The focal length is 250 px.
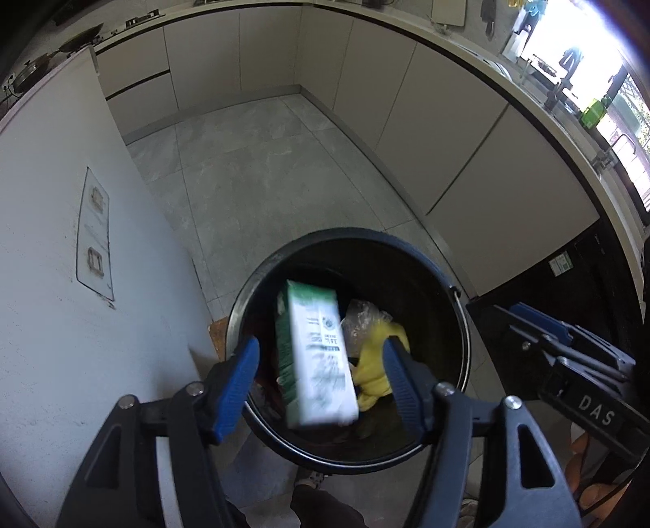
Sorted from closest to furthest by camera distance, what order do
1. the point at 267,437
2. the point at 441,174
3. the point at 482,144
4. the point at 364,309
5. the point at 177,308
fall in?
the point at 267,437
the point at 364,309
the point at 177,308
the point at 482,144
the point at 441,174

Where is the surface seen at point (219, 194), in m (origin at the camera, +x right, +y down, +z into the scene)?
(-0.457, -0.384, 1.054)

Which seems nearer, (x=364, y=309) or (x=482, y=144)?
(x=364, y=309)

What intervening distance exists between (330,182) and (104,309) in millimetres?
1124

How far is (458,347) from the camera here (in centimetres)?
22.3

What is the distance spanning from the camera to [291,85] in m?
1.40

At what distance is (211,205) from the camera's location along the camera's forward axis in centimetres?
102.4

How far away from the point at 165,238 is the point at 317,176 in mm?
809

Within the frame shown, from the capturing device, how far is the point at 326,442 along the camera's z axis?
0.704ft

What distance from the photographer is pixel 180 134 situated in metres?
1.20

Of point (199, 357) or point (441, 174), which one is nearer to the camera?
point (199, 357)

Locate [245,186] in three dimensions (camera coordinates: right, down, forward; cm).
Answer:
(-34.2, -42.8, 108.9)

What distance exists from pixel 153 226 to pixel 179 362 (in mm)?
349

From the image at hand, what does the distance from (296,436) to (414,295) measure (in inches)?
8.10

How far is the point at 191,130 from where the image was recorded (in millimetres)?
1223

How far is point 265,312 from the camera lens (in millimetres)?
264

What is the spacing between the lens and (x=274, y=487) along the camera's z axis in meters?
0.64

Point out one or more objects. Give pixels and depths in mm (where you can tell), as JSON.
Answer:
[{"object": "white table", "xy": [53, 244]}, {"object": "black round trash bin", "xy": [459, 325], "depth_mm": 227}]
